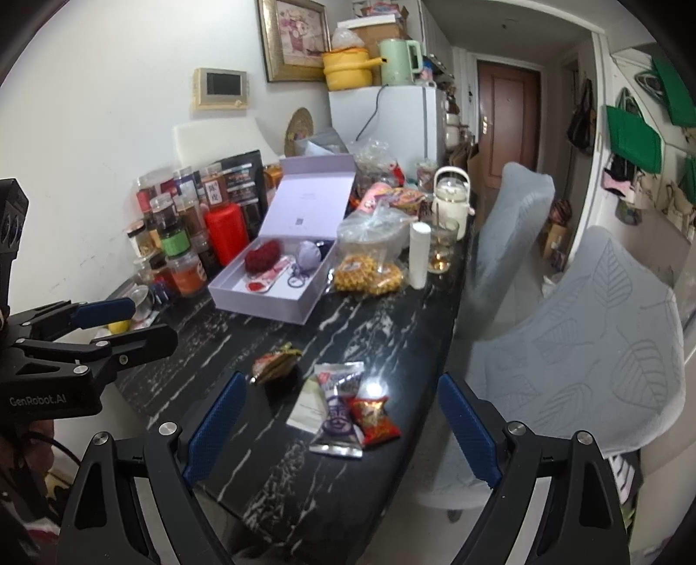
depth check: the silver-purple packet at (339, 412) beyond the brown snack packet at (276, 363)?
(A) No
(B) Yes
(A)
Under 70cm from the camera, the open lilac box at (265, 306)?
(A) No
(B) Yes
(B)
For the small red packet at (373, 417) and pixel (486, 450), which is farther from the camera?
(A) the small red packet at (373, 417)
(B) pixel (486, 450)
(A)
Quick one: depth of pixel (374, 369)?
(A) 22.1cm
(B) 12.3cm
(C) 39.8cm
(C)
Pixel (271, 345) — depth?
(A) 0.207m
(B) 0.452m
(B)
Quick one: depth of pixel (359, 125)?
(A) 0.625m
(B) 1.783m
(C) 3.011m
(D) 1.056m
(D)
